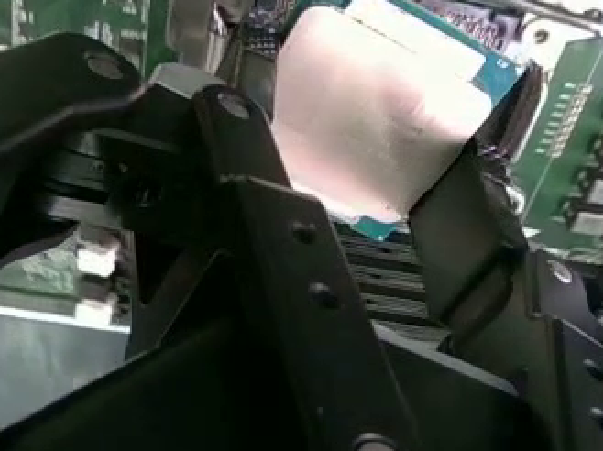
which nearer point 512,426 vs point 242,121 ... Point 512,426.
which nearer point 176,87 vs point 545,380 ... Point 545,380.
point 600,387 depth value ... 9.0 cm.
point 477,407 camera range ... 8.6 cm.
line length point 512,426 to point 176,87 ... 7.3 cm.
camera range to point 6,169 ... 8.5 cm.
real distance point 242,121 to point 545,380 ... 5.5 cm.
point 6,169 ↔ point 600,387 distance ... 7.6 cm.
